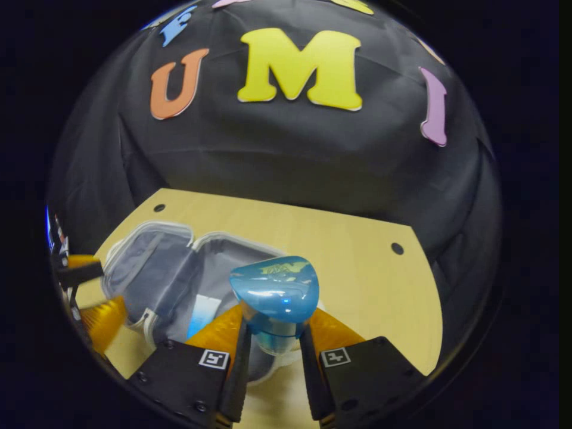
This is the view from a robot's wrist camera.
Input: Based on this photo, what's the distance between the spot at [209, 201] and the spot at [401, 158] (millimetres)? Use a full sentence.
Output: The real-world distance between the spot at [209, 201] and the spot at [401, 158] is approximately 662 millimetres.
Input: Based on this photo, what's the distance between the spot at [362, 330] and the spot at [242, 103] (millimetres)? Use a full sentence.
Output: The real-world distance between the spot at [362, 330] and the spot at [242, 103] is approximately 731 millimetres.
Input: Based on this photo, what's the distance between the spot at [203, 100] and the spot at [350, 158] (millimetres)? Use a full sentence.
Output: The real-world distance between the spot at [203, 100] and the spot at [350, 158] is approximately 504 millimetres.
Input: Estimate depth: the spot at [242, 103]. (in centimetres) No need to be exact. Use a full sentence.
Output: The z-distance from the camera to the spot at [242, 103] is 50 centimetres.
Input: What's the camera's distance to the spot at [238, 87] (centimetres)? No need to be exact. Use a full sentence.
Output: The estimated depth of the spot at [238, 87] from the camera is 47 centimetres.
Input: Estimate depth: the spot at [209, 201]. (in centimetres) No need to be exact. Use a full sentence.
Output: The depth of the spot at [209, 201] is 65 centimetres.
